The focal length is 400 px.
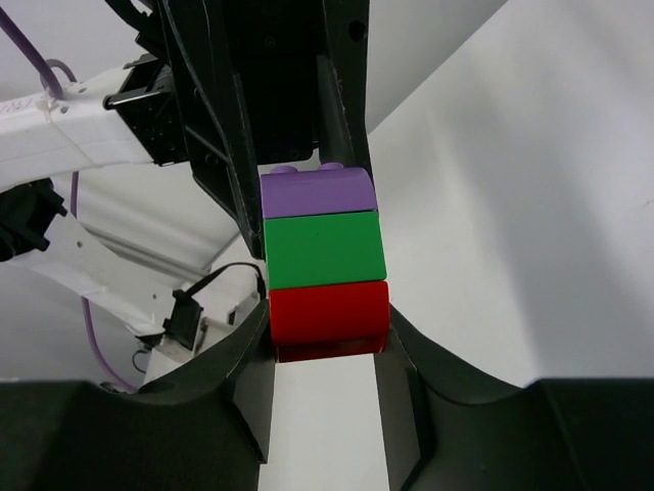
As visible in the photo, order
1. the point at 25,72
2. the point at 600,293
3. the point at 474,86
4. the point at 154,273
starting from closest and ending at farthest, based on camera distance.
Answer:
the point at 600,293 → the point at 474,86 → the point at 25,72 → the point at 154,273

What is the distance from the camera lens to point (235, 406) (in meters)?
0.07

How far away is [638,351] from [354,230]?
0.23 metres

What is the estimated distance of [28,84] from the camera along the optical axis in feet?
2.23

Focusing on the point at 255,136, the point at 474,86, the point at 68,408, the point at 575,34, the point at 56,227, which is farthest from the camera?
the point at 474,86

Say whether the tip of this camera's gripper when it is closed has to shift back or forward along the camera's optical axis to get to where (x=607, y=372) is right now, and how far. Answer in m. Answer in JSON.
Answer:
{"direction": "forward", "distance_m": 0.097}

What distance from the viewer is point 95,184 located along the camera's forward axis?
2.808ft

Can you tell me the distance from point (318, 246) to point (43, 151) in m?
0.30

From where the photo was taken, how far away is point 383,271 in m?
0.11

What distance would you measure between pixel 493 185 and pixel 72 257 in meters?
0.45

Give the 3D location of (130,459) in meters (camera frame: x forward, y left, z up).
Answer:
(0.042, 0.021, -0.022)

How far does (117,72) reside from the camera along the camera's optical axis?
298mm

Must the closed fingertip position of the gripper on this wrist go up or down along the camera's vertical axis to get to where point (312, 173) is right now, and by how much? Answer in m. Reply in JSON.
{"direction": "up", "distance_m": 0.044}

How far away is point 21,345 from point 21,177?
156.9 centimetres

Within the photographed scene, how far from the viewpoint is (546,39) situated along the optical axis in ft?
1.30

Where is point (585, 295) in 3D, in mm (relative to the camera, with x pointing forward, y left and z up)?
(274, -172, -31)

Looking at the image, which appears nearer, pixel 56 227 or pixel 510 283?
pixel 510 283

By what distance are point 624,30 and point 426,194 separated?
219 millimetres

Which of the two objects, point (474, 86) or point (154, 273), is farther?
point (154, 273)

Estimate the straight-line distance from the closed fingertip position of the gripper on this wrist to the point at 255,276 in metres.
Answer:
0.57

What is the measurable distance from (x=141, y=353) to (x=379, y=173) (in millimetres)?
1274

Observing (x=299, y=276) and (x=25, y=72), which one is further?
(x=25, y=72)

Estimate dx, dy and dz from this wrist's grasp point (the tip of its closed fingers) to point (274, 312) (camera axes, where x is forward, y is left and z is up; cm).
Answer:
(-4.3, 1.3, 0.5)

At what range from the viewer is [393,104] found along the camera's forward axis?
67.1 centimetres

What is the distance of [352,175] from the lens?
11.6 centimetres

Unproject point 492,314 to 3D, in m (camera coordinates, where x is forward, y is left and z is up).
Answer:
(0.326, -0.128, -0.052)

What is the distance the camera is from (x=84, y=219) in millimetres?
946
